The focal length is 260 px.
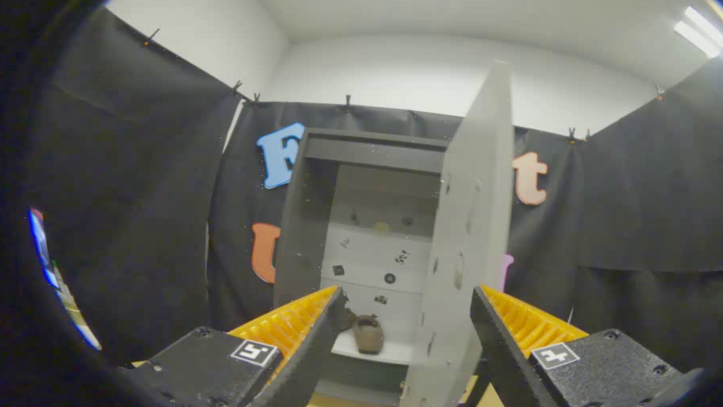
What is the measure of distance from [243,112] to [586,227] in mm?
1854

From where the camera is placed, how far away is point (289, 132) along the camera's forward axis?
1.198 m

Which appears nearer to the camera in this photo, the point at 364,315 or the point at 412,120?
the point at 364,315

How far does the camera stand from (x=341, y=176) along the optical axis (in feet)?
2.933

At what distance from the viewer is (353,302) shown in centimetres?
81.1

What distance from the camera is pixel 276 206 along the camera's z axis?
1.142 m

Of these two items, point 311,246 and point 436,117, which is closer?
point 311,246

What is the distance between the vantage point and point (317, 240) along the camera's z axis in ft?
2.614

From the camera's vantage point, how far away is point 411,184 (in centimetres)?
84.1

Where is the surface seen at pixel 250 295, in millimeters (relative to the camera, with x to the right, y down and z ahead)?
(-561, 513, 1091)

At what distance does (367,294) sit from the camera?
80.7 cm

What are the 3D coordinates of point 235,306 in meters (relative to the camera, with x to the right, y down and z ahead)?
(-0.676, 0.608, 1.099)

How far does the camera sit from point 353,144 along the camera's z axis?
60.0 cm

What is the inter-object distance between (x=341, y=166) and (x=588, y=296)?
45.19 inches

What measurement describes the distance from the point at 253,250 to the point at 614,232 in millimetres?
1569

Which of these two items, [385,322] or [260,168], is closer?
[385,322]

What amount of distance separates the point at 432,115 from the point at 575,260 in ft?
3.216
